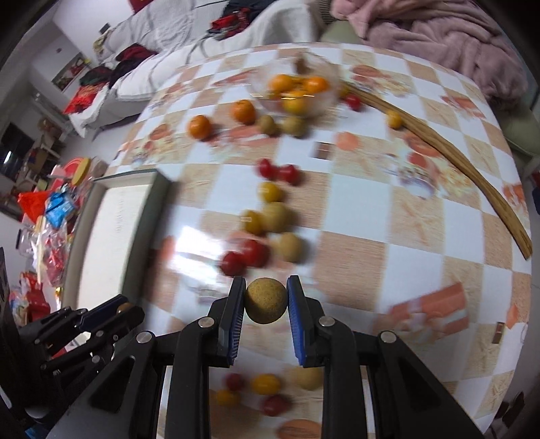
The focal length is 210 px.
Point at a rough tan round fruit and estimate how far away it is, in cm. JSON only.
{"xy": [265, 300], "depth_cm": 10.6}
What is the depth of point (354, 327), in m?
0.15
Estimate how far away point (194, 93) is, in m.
0.34
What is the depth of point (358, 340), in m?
0.07
